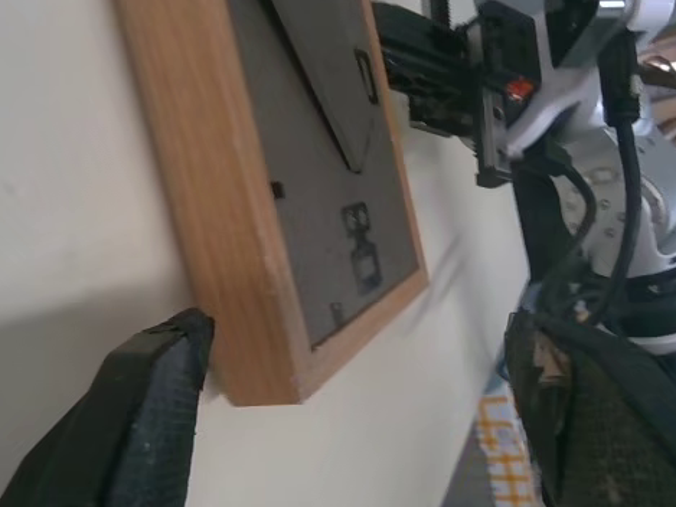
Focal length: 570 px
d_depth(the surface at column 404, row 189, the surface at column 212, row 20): 11.3 cm
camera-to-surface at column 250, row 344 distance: 13.0 cm
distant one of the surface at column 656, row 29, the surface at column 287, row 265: the surface at column 656, row 29
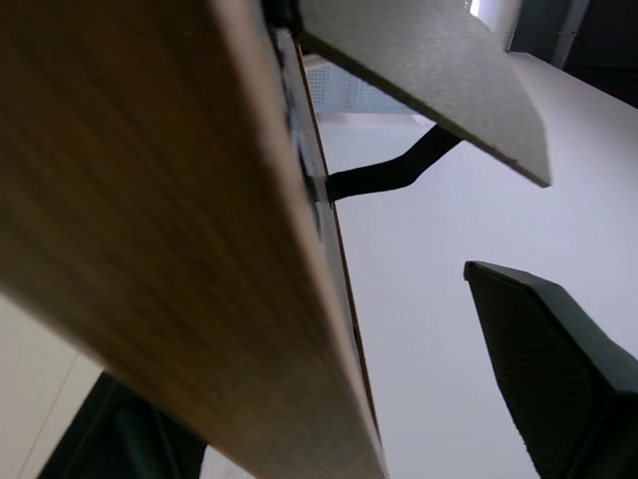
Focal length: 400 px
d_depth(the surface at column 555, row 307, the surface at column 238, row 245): 2.6 cm
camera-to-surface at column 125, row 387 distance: 6.1 cm
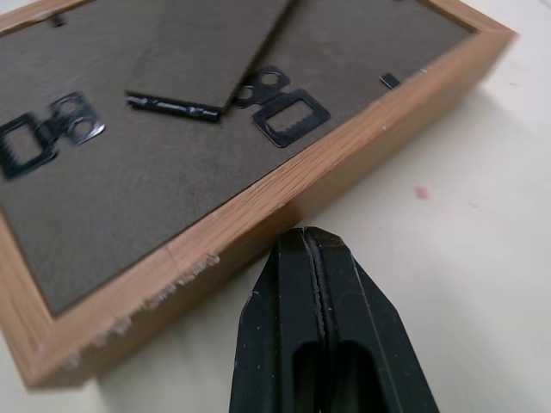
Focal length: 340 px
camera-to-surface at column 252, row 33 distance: 11.1 cm
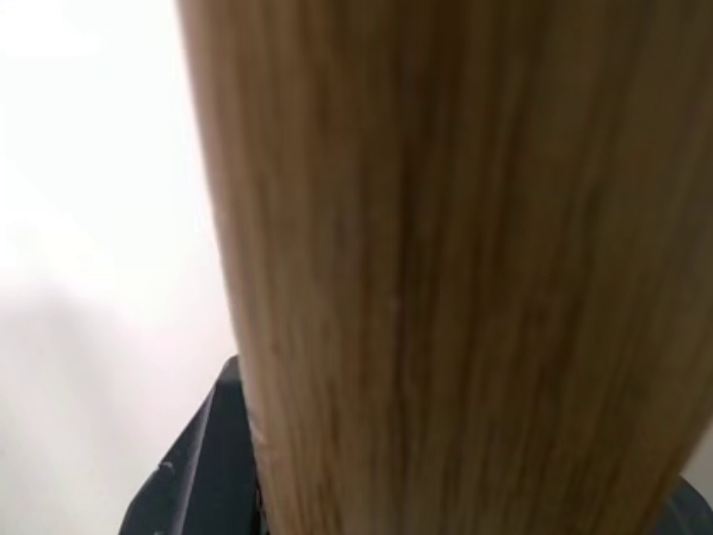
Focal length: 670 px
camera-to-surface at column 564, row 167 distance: 3.8 cm
